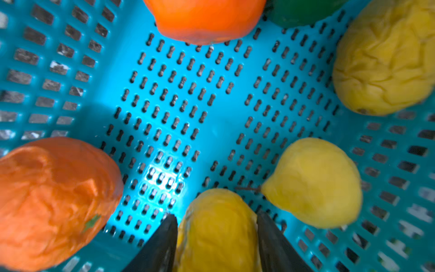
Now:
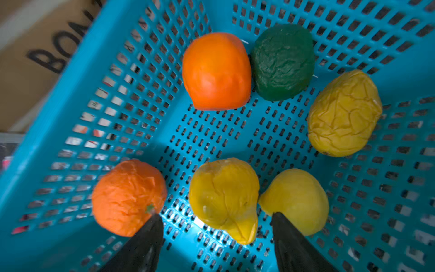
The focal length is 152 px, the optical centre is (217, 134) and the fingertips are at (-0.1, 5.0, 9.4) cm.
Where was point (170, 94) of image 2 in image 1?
[109, 11]
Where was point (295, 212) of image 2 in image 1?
[318, 202]
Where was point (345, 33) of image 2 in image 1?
out of view
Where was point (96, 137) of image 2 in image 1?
out of view
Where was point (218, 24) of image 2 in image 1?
out of view
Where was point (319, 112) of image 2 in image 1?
[369, 44]
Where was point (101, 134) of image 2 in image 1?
out of view
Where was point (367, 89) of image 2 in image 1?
out of view
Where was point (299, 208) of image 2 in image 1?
[324, 197]
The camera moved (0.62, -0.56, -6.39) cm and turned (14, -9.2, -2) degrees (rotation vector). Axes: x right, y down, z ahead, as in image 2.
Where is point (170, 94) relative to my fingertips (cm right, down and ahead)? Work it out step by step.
Match in image 1: (109, 11)
Lens distortion: small
Corrected for the turn = (109, 11) rotated by (-14, 9.2, 2) degrees = (157, 68)
Shift in y = 68 − 94 = -26 px
Pixels from centre = 68 − 134 = -66 px
Depth = (focal length × move down − pixels from centre × move ahead) / shift = (152 × (-0.56) − (-66) × (-6.39)) / (-26) = (-85.12 − 421.74) / (-26) = -506.86 / (-26) = 19.5 cm
Right of the camera ≈ -6.0 cm
Down from the camera ≈ -4.8 cm
From the fingertips = (right, down, depth) − fingertips = (-6.0, -4.8, 19.5) − (-0.1, 5.0, 9.4) = (-5.9, -9.8, 10.1) cm
Between the fingers? no
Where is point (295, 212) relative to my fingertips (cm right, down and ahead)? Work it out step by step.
Match in image 1: (318, 202)
Lens distortion: small
Corrected for the turn = (318, 202) rotated by (-14, 9.2, 2) degrees = (378, 275)
Shift in x = 378 − 295 = 83 px
Pixels from centre = 378 − 217 = 161 px
Depth = (focal length × move right − pixels from centre × move ahead) / shift = (152 × 0.62 − 161 × (-6.39)) / 83 = (94.24 − (-1028.79)) / 83 = 1123.03 / 83 = 13.5 cm
Right of the camera ≈ 6.9 cm
Down from the camera ≈ 6.5 cm
From the fingertips = (right, down, depth) − fingertips = (6.9, 6.5, 13.5) − (-0.1, 5.0, 9.4) = (7.0, 1.5, 4.1) cm
Between the fingers? no
